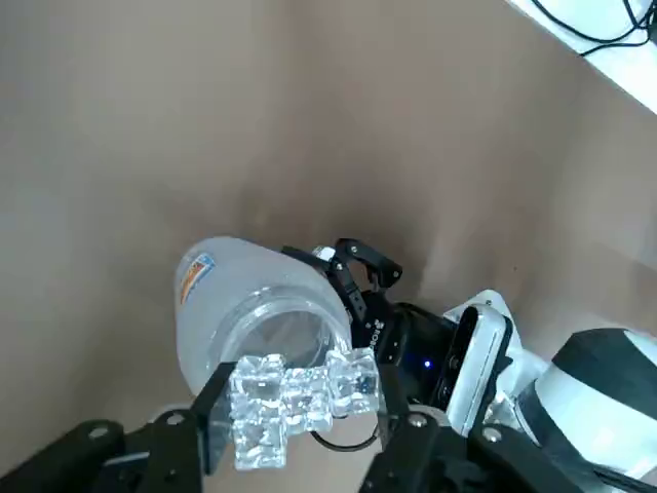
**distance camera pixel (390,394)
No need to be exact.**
12 centimetres

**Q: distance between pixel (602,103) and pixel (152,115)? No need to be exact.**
60 centimetres

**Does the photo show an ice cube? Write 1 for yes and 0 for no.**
1

